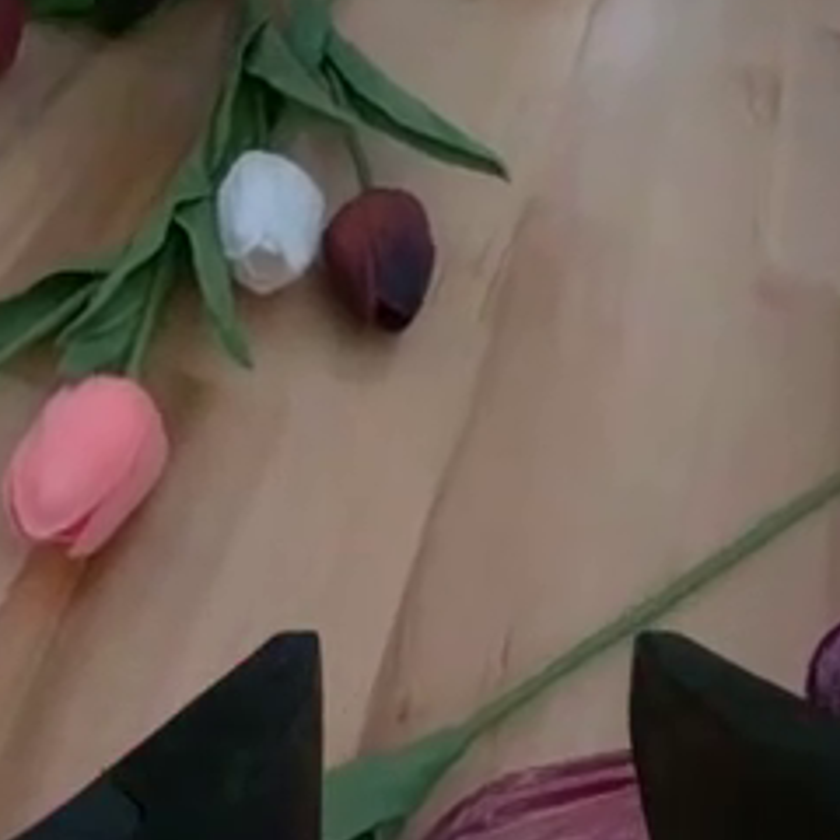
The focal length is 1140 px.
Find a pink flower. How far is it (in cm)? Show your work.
Position in the image: (89, 449)
Opposite edges: (36, 540), (139, 386)
Apparent size = √((139 - 36)² + (540 - 386)²) = 185 px
Real size ≈ 4.7 cm
Depth = focal length · real size / apparent size = 1140 · 4.7 / 185 = 29.0 cm
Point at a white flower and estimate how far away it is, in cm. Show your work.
Position in the image: (271, 190)
Opposite edges: (271, 155), (271, 292)
Apparent size = 292 - 155 = 137 px
Real size ≈ 4.2 cm
Depth = focal length · real size / apparent size = 1140 · 4.2 / 137 = 34.9 cm
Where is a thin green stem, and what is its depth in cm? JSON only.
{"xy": [775, 523], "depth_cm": 36.3}
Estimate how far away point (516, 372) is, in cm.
36.7
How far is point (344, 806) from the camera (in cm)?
26.6
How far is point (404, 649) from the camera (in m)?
0.302
